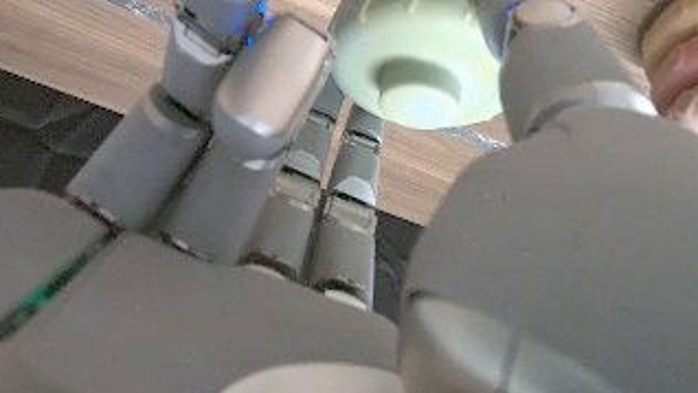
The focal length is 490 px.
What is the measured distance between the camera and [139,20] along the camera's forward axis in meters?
0.334

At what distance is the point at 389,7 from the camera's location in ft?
0.405

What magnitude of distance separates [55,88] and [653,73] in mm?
543

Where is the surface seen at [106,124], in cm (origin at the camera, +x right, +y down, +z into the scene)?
(-27.5, -7.6, 52.8)

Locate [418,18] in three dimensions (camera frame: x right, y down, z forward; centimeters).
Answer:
(1.7, -4.2, 12.2)

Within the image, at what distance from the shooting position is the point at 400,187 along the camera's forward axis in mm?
525

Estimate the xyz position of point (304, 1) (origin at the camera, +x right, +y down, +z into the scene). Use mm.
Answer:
(-26, -103, 269)

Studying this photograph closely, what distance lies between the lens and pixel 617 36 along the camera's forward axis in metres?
0.240

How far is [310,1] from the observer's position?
0.268 metres

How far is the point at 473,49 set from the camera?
126mm

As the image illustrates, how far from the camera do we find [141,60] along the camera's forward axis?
1.280 feet

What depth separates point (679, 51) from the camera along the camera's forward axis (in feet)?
0.669

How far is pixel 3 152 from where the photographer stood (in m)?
0.493
